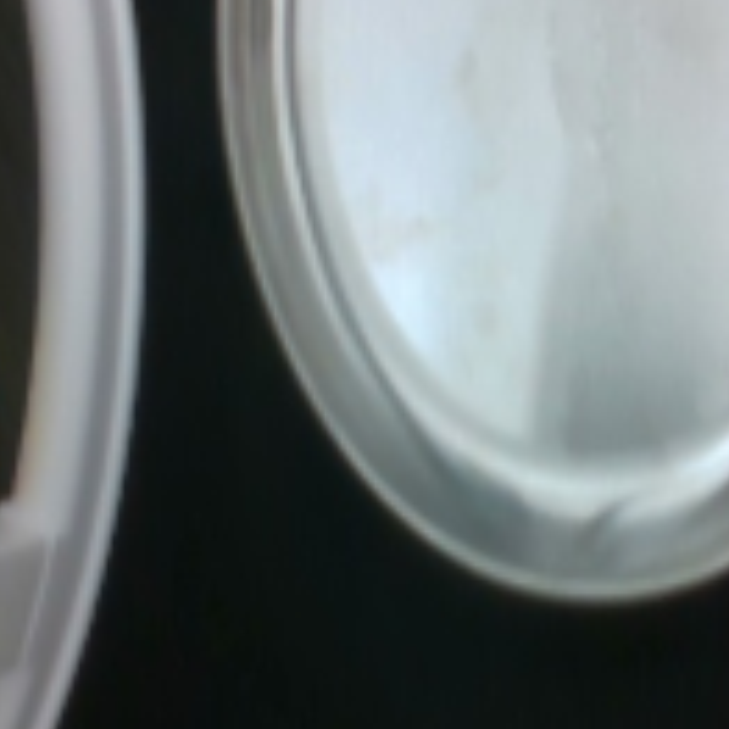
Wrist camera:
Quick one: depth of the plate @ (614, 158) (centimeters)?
29.9 centimeters.
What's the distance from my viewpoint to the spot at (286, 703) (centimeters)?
30.7 centimeters.
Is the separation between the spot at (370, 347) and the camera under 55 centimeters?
Yes.
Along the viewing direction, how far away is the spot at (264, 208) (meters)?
0.300 meters.
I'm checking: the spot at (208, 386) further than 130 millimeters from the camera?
Yes.
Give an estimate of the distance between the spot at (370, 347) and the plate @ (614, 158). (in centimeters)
6.1 centimeters.
